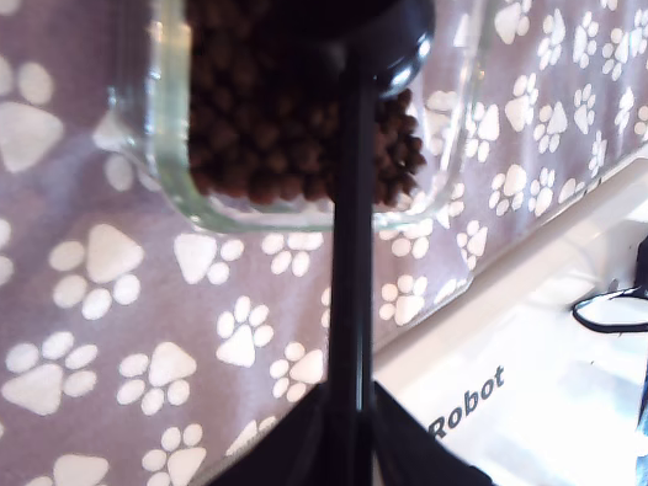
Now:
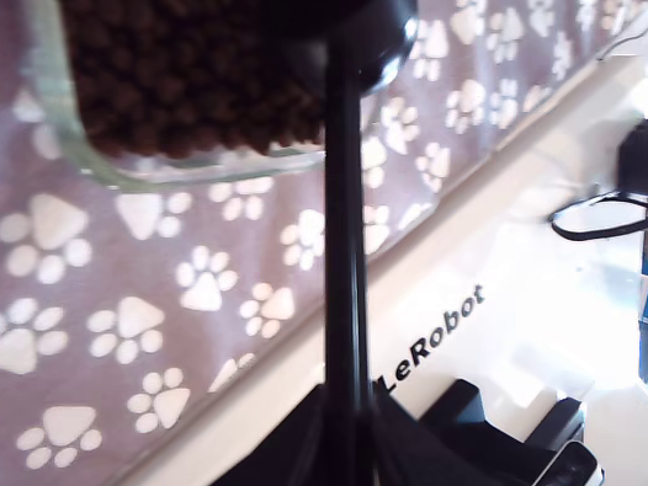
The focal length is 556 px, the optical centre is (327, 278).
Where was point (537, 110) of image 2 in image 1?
[570, 201]
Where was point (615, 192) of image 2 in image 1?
[633, 289]
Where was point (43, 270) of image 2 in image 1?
[89, 303]
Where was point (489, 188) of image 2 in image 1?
[520, 272]
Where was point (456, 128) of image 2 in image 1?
[497, 210]
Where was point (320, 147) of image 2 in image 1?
[390, 208]
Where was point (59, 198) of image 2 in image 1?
[120, 231]
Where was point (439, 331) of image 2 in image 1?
[458, 411]
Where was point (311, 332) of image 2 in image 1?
hidden
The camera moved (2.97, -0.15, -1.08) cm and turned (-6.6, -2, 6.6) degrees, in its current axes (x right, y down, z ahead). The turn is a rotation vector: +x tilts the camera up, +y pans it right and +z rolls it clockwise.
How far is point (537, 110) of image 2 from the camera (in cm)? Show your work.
Same point in image 1: (570, 201)
Lens distortion: small
Without the rotation = (570, 201) rotated by (6.6, 2, -6.6) degrees = (585, 103)
Parallax in x = 585 - 537 = 48 px
Pixels from centre = 585 - 327 = 258 px
Depth = (focal length * move right - pixels from centre * move ahead) / parallax = (556 * 2.97 - 258 * (-1.08)) / 48 = (1651.32 - (-278.64)) / 48 = 1929.96 / 48 = 40.2 cm
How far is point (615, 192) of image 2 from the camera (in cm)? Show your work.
Same point in image 1: (633, 289)
Lens distortion: small
Without the rotation = (633, 289) rotated by (6.6, 2, -6.6) degrees = (657, 187)
Parallax in x = 657 - 615 = 42 px
Pixels from centre = 657 - 327 = 330 px
Depth = (focal length * move right - pixels from centre * move ahead) / parallax = (556 * 2.97 - 330 * (-1.08)) / 42 = (1651.32 - (-356.4)) / 42 = 2007.72 / 42 = 47.8 cm
